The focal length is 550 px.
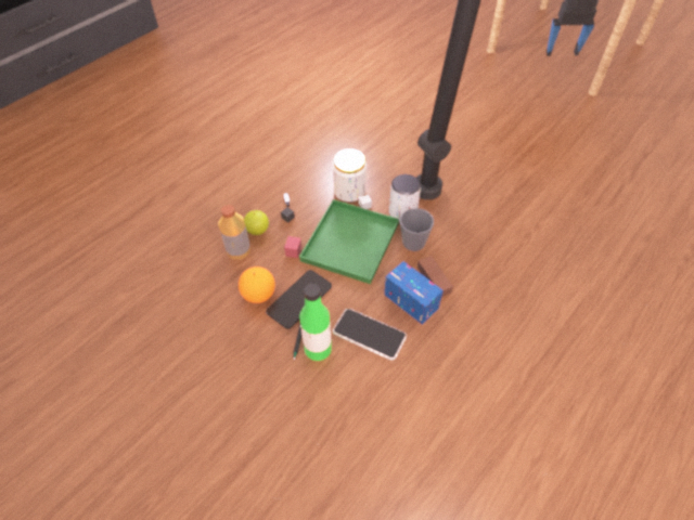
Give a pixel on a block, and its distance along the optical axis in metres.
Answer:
(435, 274), 1.308 metres

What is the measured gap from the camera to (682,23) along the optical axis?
6.660 ft

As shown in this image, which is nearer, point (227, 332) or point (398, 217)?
point (227, 332)

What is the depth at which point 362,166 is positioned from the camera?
1.414 meters

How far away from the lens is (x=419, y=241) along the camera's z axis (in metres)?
1.346

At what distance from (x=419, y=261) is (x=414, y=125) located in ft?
1.805

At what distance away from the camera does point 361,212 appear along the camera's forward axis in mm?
1463

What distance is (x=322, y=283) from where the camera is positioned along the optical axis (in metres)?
1.321

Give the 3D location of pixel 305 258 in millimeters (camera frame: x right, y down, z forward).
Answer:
(-103, -4, 1352)

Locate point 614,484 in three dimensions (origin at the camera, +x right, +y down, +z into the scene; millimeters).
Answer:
(507, 426, 1042)

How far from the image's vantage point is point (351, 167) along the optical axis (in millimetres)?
1408

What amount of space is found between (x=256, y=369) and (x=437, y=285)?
0.457 m

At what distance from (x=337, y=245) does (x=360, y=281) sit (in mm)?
124

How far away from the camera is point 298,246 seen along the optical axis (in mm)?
1363

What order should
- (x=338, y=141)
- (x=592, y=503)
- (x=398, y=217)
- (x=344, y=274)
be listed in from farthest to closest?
(x=338, y=141) > (x=398, y=217) > (x=344, y=274) > (x=592, y=503)

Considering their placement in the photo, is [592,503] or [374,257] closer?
[592,503]

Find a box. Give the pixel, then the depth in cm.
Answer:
[412, 293], 121.9 cm

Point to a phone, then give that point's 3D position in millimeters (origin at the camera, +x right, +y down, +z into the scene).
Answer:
[370,334], at (52, 167, 1235)

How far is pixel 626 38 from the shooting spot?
1.972 m

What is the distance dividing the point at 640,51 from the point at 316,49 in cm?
113.4

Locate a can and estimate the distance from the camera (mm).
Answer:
(403,194), 1362 mm
